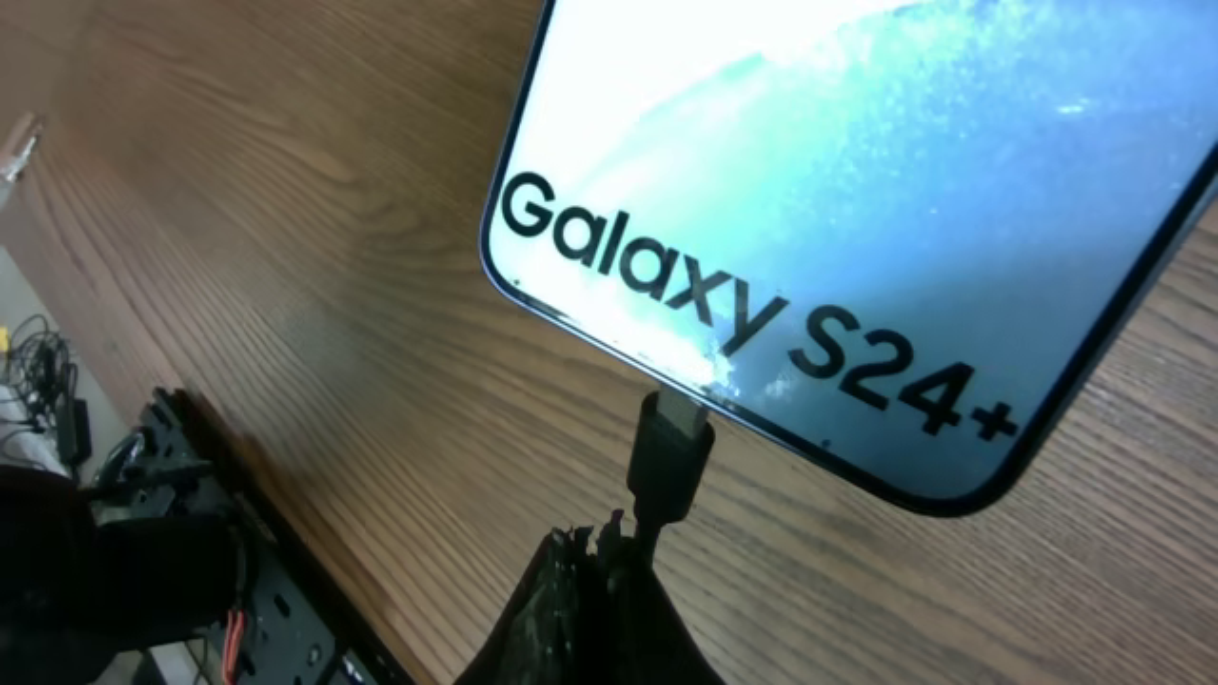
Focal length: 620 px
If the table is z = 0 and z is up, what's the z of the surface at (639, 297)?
Roughly 19.9 cm.

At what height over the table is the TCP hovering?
Roughly 18.3 cm.

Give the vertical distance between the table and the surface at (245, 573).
Roughly 3.3 cm.

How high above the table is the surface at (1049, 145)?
Roughly 20.2 cm.

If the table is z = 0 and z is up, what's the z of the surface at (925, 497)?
Roughly 19.1 cm.

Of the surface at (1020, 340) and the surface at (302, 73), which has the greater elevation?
The surface at (1020, 340).

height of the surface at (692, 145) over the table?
Roughly 20.4 cm.

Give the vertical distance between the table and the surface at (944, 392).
Roughly 19.5 cm.

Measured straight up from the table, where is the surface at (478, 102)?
Roughly 0.0 cm.

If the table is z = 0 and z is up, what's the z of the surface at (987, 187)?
Roughly 20.1 cm.

